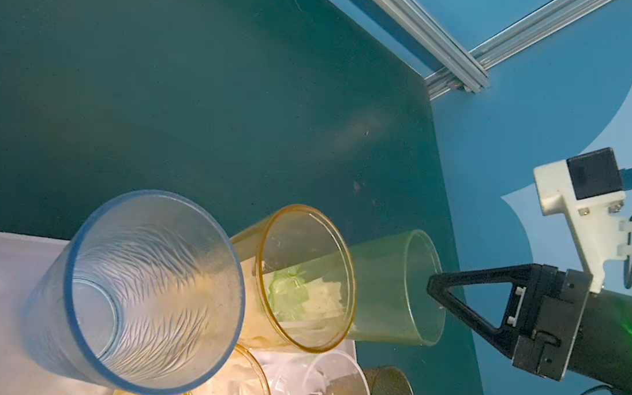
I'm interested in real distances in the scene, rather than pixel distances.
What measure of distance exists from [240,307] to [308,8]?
0.51 m

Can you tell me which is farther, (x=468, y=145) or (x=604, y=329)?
(x=468, y=145)

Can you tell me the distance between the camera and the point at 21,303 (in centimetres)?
21.9

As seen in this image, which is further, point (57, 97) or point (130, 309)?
point (57, 97)

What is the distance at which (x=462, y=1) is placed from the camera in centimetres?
71.9

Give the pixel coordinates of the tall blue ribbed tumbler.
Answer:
(144, 284)

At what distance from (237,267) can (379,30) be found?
2.082 ft

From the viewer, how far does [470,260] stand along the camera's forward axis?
0.76 meters

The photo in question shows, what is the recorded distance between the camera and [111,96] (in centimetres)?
31.4

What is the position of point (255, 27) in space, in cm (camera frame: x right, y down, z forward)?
(-7.7, -18.8, 48.7)

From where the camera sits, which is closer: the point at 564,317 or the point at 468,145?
the point at 564,317

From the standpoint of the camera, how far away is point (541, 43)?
76.7 cm

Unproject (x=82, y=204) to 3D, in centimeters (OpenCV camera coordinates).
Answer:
(-17.5, 0.5, 27.0)

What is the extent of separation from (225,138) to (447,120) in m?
0.58

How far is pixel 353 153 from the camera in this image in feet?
1.89

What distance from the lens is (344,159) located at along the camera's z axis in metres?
0.55

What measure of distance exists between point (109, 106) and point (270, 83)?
20.9cm

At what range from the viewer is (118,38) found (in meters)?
0.34
